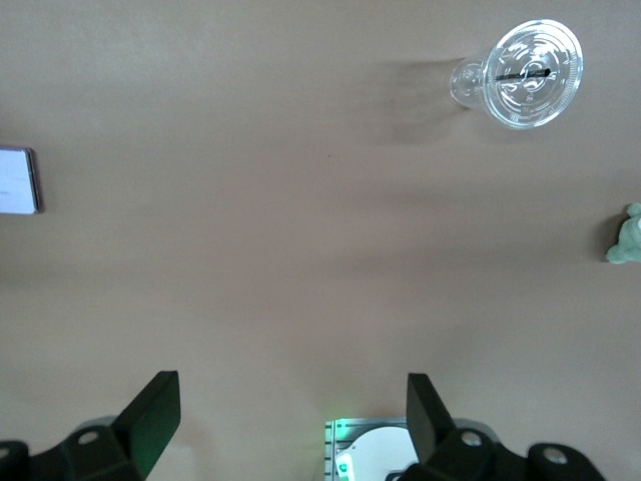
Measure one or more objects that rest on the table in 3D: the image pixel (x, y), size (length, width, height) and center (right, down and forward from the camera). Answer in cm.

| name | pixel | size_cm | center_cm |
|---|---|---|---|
| clear glass | [534, 72] | [9.9, 9.2, 14.6] | [20.1, -18.3, 43.7] |

